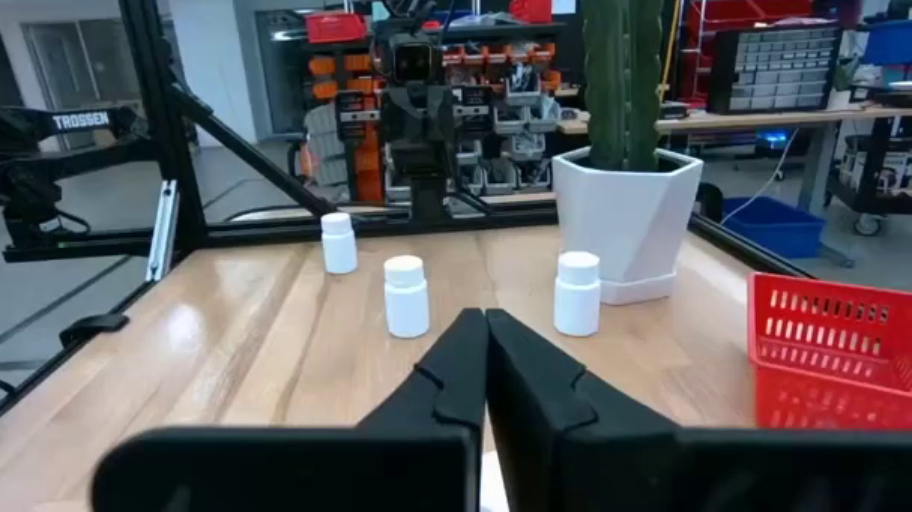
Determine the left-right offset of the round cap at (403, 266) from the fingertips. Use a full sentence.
I need to move sideways to line up with the round cap at (403, 266), and the move is 3.9 cm left.

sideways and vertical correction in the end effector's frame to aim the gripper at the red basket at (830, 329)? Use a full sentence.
Aligning the claw with the red basket at (830, 329) in the gripper frame takes 30.9 cm right and 14.6 cm down.

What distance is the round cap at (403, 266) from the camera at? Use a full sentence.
The distance from the camera to the round cap at (403, 266) is 44.4 cm.

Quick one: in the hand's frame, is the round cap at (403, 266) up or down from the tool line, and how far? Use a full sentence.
The gripper's vertical error to the round cap at (403, 266), expressed in its own frame, is 11.9 cm down.

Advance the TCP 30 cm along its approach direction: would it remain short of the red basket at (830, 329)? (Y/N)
N

